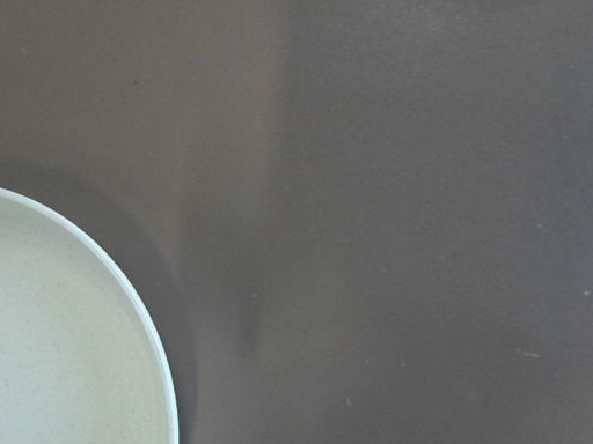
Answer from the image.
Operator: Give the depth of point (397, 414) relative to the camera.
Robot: 22.0 cm.
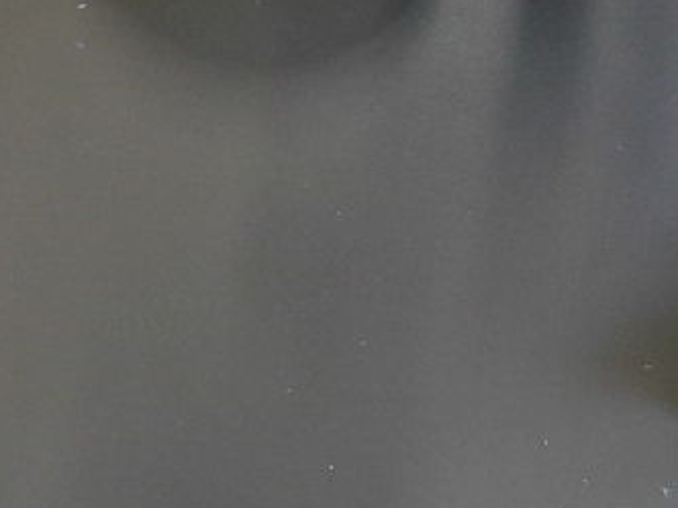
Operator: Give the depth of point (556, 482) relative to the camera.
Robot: 31.8 cm.
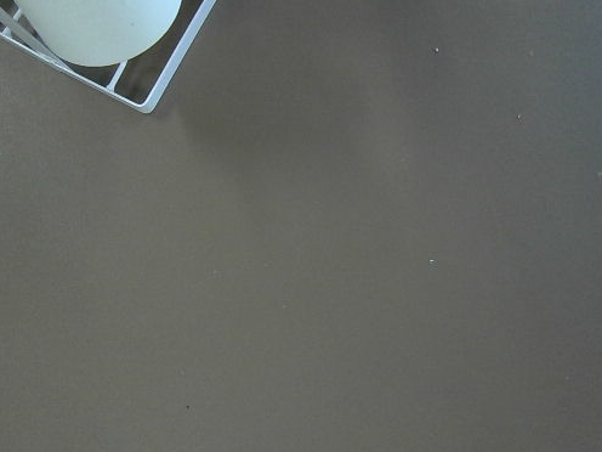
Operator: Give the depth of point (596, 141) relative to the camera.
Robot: 34.5 cm.
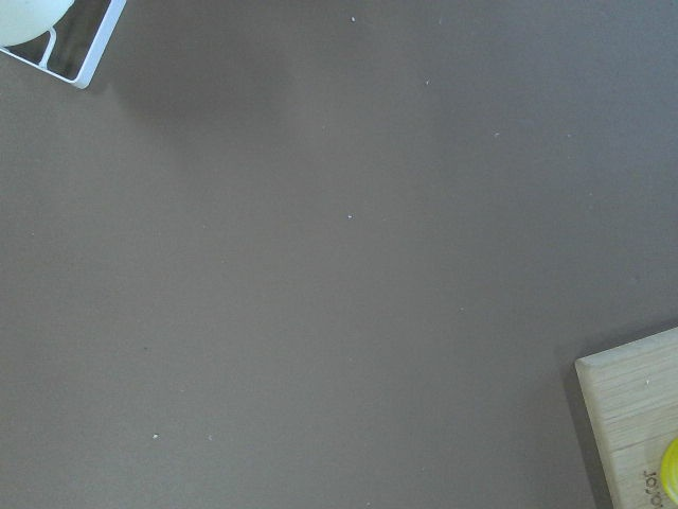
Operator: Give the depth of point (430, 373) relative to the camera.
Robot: 35.0 cm.
